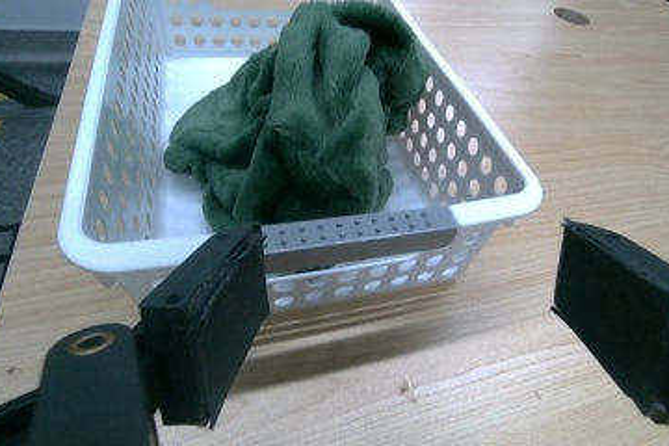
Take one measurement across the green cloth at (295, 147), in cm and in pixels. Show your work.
Actual size ≈ 13.5 cm
Opposite edges: (211, 226), (414, 37)
Size in pixels = √((414 − 211)² + (226 − 37)²) = 277 px
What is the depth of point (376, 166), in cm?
16.3
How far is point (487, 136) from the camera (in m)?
0.190
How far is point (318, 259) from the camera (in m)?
0.138
